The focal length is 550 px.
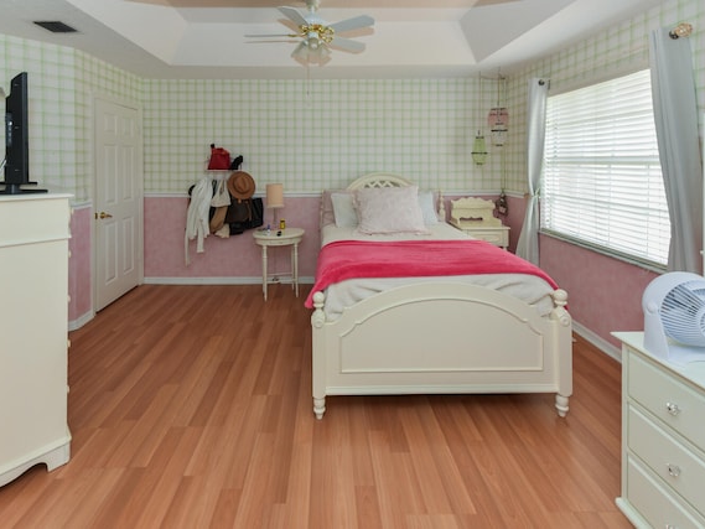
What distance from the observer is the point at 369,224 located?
16.3 feet

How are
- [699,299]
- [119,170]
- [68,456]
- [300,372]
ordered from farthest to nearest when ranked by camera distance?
[119,170] → [300,372] → [68,456] → [699,299]

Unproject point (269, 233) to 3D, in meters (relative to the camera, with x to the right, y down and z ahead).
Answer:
(-0.87, -0.33, 5.77)

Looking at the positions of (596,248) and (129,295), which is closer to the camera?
(596,248)

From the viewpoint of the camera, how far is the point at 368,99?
6239 mm

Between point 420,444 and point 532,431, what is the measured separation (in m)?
0.60

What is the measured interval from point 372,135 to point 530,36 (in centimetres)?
229

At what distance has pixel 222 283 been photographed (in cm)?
646

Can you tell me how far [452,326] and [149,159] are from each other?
4.60 meters

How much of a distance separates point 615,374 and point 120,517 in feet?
9.98

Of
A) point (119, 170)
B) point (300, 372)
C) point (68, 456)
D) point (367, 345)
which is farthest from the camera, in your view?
point (119, 170)

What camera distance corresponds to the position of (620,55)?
154 inches

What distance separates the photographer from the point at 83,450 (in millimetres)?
2622

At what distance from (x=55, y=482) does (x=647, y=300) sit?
97.1 inches

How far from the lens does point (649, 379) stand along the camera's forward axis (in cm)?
192

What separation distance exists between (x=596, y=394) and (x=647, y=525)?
1429mm

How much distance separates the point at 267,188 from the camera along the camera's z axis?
5819 mm

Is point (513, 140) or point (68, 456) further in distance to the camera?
point (513, 140)

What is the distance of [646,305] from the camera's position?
191cm

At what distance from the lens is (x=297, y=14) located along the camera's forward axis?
3.84m

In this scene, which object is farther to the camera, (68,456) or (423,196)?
(423,196)

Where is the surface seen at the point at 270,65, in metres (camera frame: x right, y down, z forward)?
(-0.82, -2.00, 5.50)

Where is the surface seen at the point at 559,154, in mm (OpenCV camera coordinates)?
(1840, -982, 4939)
